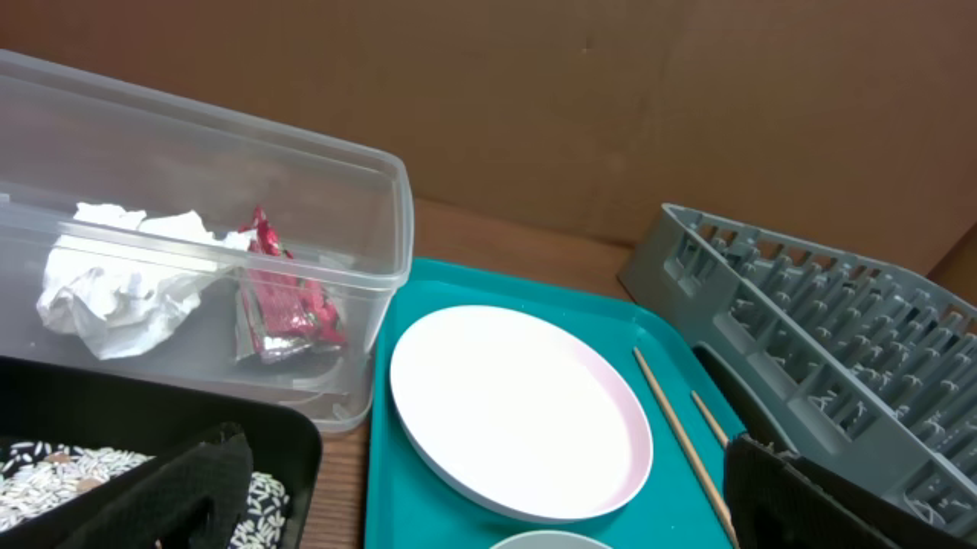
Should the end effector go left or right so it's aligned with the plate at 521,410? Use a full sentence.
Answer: Relative to my fingers, the plate at 521,410 is on my right.
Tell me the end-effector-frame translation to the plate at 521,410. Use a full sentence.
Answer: You'd move 0.9 inches to the right, 6.6 inches down and 7.9 inches forward.
